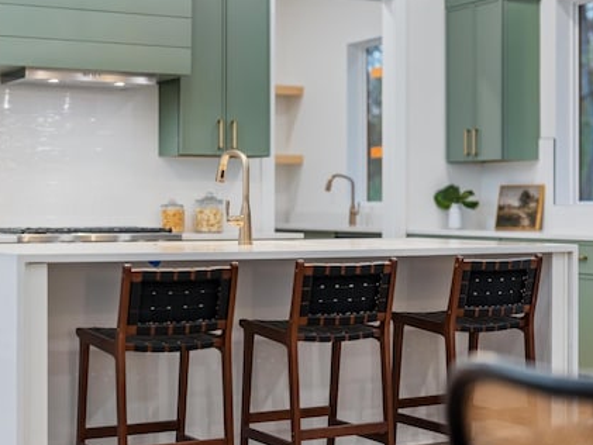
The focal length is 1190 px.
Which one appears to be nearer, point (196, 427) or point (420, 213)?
point (196, 427)

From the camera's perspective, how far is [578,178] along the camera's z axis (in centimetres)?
739

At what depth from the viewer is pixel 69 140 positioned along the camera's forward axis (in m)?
6.72

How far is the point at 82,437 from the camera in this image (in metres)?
4.06

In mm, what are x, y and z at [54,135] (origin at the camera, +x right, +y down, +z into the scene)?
(-1362, -487, 6675)

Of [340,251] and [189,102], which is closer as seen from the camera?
[340,251]

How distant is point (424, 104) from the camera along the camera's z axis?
25.7 feet

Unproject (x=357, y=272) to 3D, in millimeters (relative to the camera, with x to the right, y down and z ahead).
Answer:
(209, 172, 4092)

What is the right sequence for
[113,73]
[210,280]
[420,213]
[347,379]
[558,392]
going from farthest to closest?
[420,213]
[113,73]
[347,379]
[210,280]
[558,392]

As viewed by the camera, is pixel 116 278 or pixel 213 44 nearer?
pixel 116 278

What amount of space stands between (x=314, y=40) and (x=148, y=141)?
256 cm

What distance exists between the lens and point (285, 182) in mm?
9364

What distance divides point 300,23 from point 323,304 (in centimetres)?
537

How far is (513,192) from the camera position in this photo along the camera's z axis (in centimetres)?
765

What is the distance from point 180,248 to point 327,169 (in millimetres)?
4837

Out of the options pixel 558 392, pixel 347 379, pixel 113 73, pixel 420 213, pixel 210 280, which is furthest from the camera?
pixel 420 213

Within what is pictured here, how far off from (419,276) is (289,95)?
4.42m

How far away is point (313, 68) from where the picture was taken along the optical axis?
29.8 feet

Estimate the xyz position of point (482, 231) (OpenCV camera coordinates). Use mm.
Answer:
(1149, 57, 7330)

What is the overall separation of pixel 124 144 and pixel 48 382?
287 centimetres

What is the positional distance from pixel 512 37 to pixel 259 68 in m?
1.64

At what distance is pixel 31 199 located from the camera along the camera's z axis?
659cm

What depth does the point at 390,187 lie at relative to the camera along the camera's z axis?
7.78 meters
